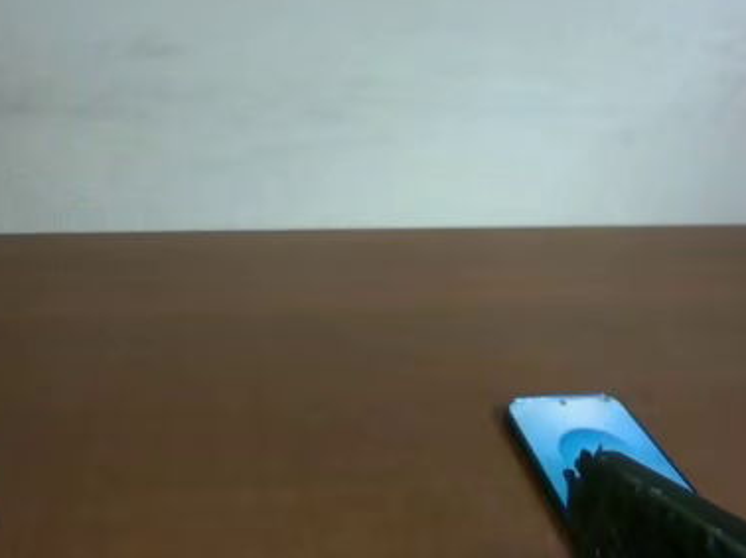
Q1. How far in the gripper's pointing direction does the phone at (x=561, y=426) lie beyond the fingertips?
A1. 22.5 centimetres

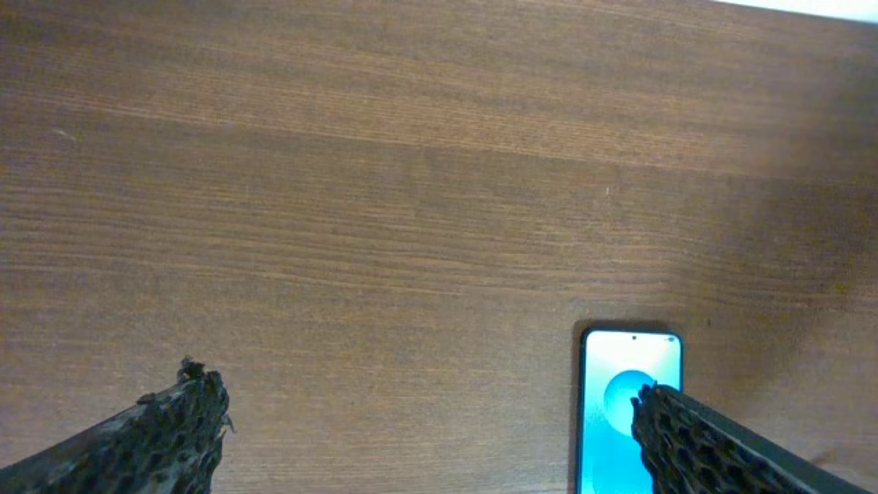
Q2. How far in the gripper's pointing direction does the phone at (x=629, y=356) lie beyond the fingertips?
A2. 18.4 centimetres

